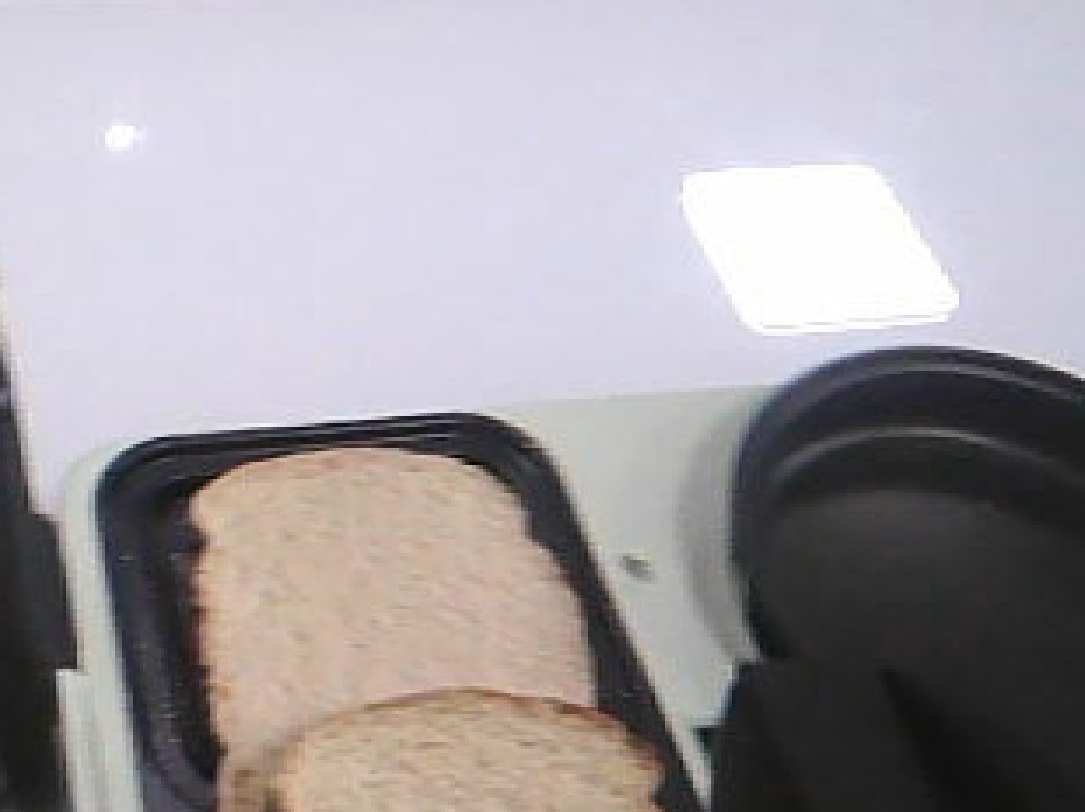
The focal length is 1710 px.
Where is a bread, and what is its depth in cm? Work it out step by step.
Position in the image: (365, 572)
Endpoints: (209, 679), (586, 646)
Size in pixels = sqrt((586 - 209)^2 + (679 - 646)^2) = 378 px
Real size ≈ 9.8 cm
Depth = focal length * real size / size in pixels = 1710 * 9.8 / 378 = 44.3 cm
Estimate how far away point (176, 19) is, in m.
0.754
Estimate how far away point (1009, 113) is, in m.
0.770
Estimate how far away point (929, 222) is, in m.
0.707
